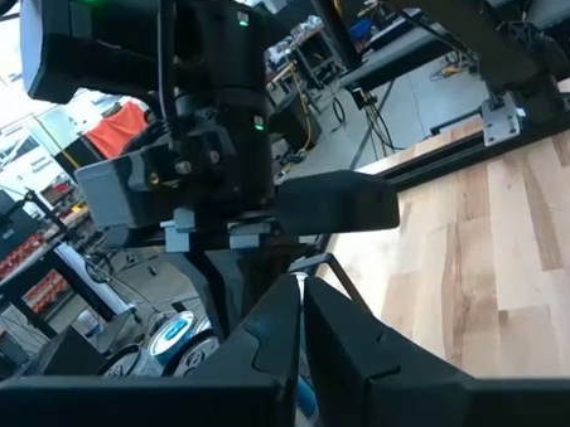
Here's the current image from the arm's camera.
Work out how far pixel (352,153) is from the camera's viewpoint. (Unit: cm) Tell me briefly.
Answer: The z-distance from the camera to pixel (352,153) is 364.6 cm.
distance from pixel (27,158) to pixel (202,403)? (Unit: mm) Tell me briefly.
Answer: Pixel (27,158) and pixel (202,403) are 5586 mm apart.
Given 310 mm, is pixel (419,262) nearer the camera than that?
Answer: nope
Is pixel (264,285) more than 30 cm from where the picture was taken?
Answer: nope
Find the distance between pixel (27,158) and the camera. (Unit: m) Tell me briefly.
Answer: The estimated depth of pixel (27,158) from the camera is 4.665 m.
